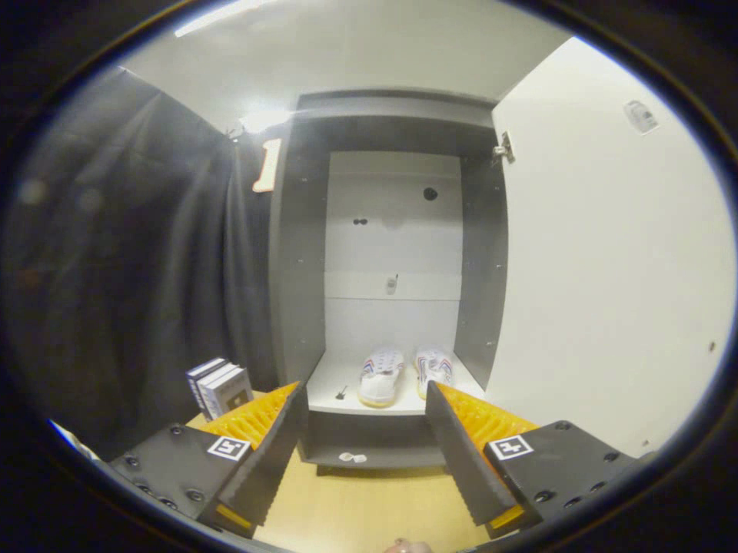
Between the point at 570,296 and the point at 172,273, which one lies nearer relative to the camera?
the point at 570,296

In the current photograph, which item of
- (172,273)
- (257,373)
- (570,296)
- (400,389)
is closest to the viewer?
(570,296)

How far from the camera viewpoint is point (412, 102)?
336 mm

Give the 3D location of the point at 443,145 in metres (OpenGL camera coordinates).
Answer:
(0.159, 0.328, -0.461)

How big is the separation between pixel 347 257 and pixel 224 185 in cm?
62.4

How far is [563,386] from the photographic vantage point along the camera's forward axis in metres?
0.184

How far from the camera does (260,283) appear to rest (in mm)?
796

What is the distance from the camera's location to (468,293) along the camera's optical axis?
1.798 feet

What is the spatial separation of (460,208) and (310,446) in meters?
0.740

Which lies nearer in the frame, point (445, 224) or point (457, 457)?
point (457, 457)

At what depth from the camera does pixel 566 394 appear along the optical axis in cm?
17.5

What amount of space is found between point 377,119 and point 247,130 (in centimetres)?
89.4

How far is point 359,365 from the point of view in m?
0.535

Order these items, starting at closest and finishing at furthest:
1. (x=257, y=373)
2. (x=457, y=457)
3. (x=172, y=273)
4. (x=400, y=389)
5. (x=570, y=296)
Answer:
(x=457, y=457), (x=570, y=296), (x=400, y=389), (x=172, y=273), (x=257, y=373)

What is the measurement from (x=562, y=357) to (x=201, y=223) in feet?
3.190

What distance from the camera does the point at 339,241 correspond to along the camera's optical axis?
24.86 inches

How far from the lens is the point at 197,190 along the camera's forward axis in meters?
0.661

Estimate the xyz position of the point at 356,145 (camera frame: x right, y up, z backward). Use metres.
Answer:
(-0.032, 0.349, -0.512)

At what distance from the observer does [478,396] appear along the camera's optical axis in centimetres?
36.6

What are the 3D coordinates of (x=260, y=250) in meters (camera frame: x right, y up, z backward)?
(-0.366, 0.103, -0.799)

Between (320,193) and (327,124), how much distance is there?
195 mm

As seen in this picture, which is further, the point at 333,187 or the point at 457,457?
the point at 333,187

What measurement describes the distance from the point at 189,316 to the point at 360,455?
0.680 meters
